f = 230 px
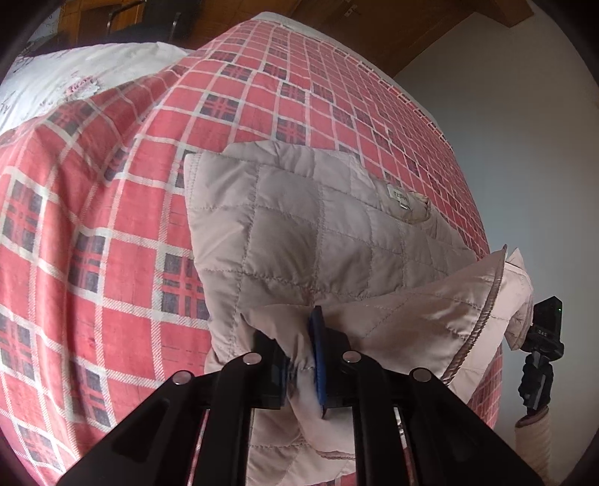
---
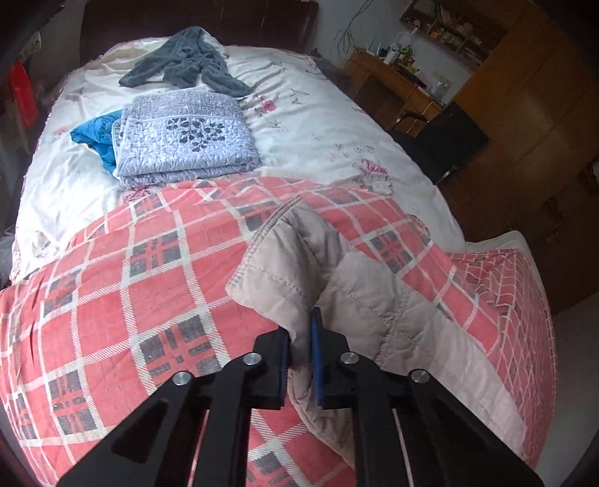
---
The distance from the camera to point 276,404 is 6.2 centimeters.
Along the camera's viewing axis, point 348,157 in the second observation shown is 81.8 centimeters out.
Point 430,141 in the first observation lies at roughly 59.4 centimeters from the camera.
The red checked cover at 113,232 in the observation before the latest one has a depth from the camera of 12.7 centimeters.
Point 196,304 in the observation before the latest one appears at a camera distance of 14.7 centimeters.
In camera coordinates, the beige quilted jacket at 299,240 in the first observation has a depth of 15.7 centimeters.
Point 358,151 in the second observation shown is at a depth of 87.4 centimeters.
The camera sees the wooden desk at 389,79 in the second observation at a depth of 163.2 centimeters.
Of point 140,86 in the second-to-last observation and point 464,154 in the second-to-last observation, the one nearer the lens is point 140,86 in the second-to-last observation.
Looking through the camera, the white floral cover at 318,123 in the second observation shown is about 86.4 centimeters away.
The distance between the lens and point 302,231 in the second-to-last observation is 16.1 centimeters.
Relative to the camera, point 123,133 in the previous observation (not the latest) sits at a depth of 15.9 centimeters.
